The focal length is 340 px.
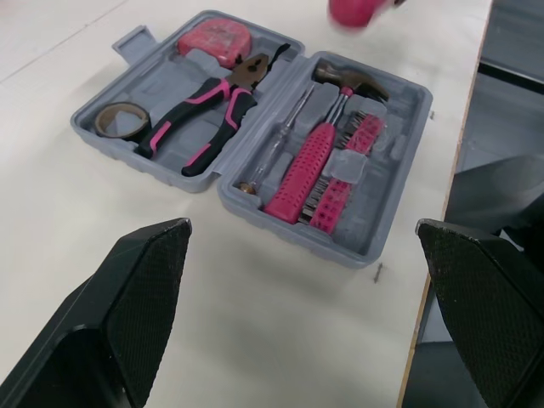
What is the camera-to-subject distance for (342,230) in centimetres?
23.0

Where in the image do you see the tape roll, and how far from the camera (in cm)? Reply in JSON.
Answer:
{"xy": [119, 119], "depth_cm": 26.1}

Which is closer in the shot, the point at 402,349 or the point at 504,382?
the point at 504,382

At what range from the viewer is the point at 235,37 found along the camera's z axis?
1.054ft

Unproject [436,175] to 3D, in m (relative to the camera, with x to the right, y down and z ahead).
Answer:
(0.135, -0.024, 0.277)

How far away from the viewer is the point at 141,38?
0.295 meters

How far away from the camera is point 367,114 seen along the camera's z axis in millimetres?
285

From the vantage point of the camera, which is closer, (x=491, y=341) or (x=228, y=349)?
(x=491, y=341)

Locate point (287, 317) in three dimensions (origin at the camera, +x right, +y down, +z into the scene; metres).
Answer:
(0.008, 0.068, 0.201)

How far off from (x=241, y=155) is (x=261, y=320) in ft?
0.377

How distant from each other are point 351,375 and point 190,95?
238 millimetres

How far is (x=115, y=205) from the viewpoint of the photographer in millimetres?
229

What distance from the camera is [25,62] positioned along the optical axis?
12.00 inches

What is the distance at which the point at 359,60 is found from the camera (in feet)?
1.170

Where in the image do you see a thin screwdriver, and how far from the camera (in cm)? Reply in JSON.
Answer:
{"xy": [277, 144], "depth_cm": 26.1}

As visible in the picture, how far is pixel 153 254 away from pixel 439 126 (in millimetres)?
311

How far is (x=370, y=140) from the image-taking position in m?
0.269
